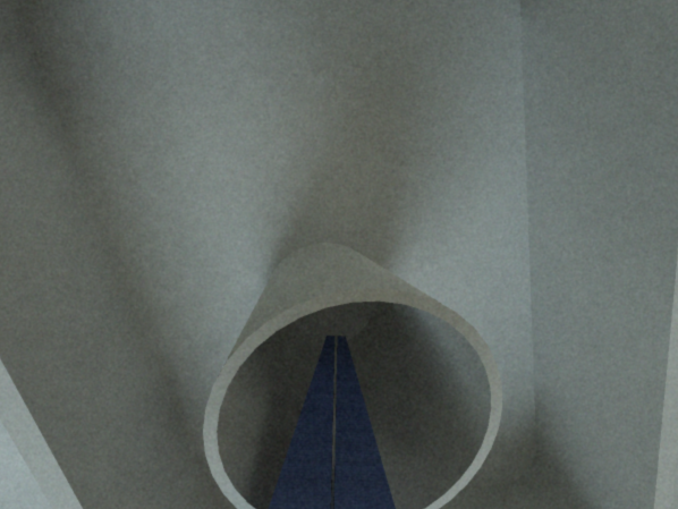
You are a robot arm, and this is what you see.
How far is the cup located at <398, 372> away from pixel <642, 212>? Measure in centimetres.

9.2

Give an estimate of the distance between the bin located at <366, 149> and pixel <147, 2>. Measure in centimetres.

9.1

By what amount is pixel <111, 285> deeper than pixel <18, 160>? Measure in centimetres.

3.4

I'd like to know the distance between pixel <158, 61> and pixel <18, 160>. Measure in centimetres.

5.5

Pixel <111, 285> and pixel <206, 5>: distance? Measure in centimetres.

10.7

